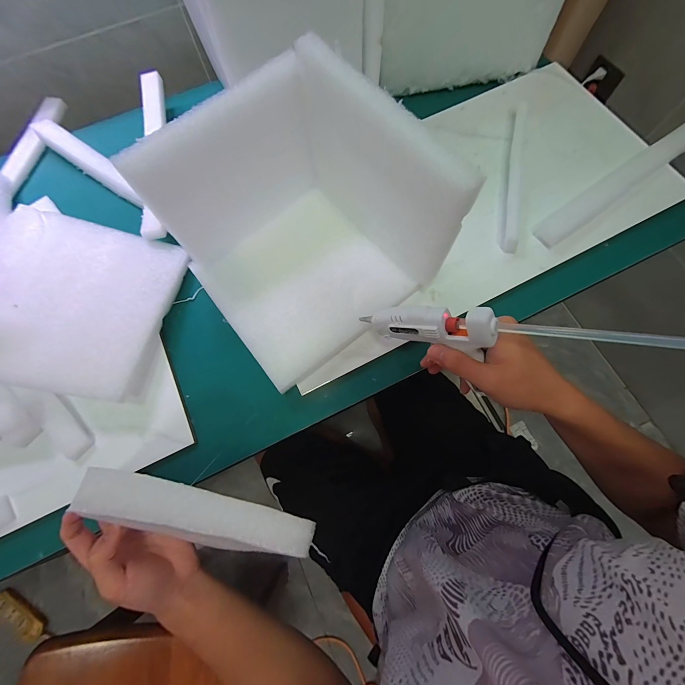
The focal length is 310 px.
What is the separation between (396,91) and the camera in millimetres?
503

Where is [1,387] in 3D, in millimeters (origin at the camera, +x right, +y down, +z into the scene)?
(-361, 48, 328)

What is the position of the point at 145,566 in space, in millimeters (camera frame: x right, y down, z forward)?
(-184, 209, 288)

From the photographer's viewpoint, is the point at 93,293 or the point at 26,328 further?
the point at 93,293

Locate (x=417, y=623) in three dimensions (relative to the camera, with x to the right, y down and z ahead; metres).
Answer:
(0.075, 0.280, 0.308)

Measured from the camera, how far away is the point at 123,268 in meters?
0.39

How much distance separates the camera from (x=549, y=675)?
0.592ft

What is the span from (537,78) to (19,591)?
189.8 centimetres

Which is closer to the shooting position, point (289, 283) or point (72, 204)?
point (289, 283)

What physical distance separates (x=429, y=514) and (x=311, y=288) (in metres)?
0.35

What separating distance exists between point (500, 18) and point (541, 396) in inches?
21.61

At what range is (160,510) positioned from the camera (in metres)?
0.17

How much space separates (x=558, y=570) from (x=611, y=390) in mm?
1195

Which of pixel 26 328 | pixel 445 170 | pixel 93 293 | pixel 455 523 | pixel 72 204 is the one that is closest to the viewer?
pixel 445 170

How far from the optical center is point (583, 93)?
495 mm

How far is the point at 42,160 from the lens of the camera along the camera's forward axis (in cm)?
50.4

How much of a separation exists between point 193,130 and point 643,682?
47.4cm

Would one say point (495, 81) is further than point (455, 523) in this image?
Yes

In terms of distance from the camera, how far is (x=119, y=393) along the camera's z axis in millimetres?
323

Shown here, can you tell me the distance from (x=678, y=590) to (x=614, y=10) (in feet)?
4.12

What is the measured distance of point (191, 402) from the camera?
365 millimetres

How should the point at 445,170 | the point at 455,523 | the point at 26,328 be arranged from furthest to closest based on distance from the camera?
the point at 455,523
the point at 26,328
the point at 445,170

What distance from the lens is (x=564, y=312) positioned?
3.973 feet
